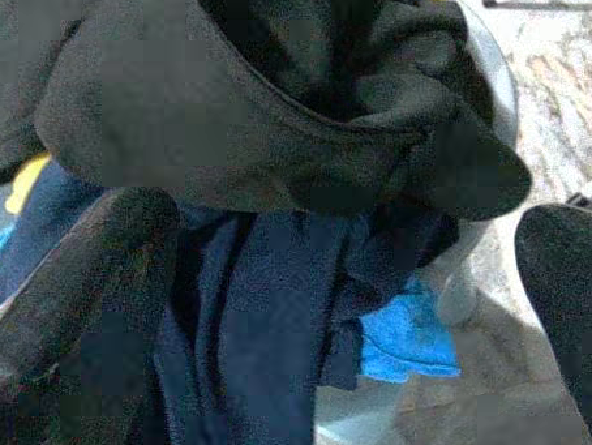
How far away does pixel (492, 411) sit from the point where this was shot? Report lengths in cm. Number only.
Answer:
71.8
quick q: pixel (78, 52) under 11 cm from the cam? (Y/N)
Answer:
N.
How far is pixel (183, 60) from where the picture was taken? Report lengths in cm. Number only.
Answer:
14.7
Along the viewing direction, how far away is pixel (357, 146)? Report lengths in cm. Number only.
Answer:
16.5
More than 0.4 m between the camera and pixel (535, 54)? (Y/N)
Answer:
Y.
